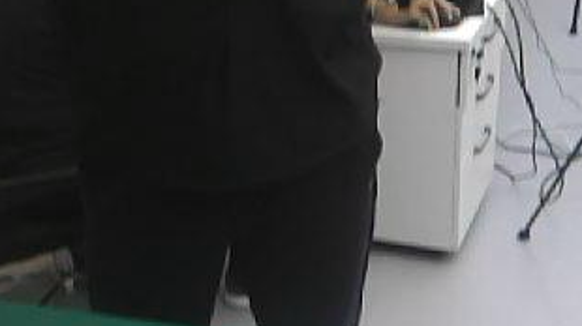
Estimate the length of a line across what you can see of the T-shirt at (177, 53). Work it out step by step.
True size ≈ 34.4 cm
Endpoints: (71, 66), (367, 30)
Apparent size = √((367 - 71)² + (66 - 30)²) = 298 px
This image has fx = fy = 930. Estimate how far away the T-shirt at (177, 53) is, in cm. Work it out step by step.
Depth = focal length × true size / apparent size = 930 × 34.4 / 298 = 107.4 cm
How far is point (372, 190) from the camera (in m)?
1.186
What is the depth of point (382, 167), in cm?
229.1
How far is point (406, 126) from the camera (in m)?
2.208
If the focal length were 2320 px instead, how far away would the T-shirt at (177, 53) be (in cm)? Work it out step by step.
Depth = focal length × true size / apparent size = 2320 × 34.4 / 298 = 267.8 cm
